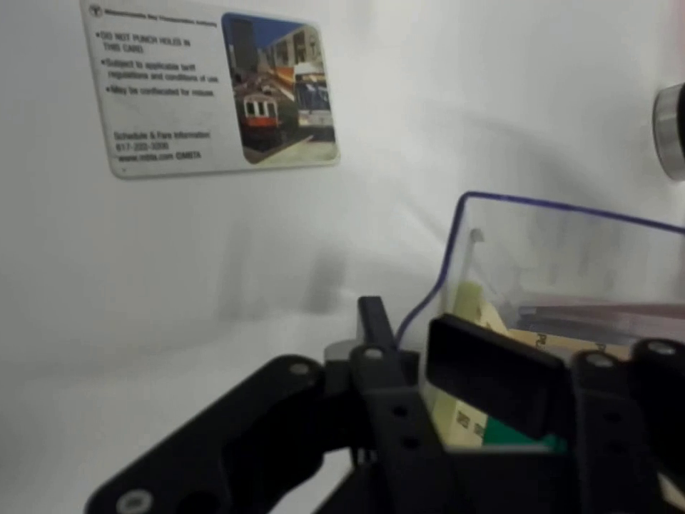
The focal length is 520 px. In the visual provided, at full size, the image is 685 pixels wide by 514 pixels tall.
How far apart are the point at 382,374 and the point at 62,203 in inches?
3.68

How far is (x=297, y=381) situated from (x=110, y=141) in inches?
3.38

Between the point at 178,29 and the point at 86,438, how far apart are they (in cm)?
12.1

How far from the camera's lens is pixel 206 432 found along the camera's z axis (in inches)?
3.81

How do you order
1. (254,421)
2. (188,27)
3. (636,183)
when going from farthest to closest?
(636,183), (188,27), (254,421)

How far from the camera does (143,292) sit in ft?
0.482

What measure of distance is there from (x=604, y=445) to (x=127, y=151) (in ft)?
0.438

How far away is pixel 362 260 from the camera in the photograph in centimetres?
19.8

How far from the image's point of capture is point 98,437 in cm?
13.8

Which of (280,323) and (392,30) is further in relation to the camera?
(392,30)

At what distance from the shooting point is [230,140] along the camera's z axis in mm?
166

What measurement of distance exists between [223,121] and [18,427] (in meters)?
0.103

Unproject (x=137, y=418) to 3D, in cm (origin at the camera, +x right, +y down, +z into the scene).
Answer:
(-5.8, 4.6, 14.4)

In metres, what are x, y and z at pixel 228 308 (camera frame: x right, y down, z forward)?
(-0.036, 0.016, 0.163)

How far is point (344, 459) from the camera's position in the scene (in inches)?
7.42

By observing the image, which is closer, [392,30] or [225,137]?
[225,137]

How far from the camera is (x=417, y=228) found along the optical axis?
0.713 feet

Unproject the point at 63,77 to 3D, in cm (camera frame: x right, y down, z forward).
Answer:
(-7.4, -4.8, 13.6)

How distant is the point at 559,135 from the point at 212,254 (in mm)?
213

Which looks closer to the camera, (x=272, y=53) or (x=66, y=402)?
(x=66, y=402)

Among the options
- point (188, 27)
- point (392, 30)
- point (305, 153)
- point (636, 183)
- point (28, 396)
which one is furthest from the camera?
point (636, 183)

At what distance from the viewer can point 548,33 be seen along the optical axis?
0.287 m

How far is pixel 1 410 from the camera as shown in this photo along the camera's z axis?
0.407 feet
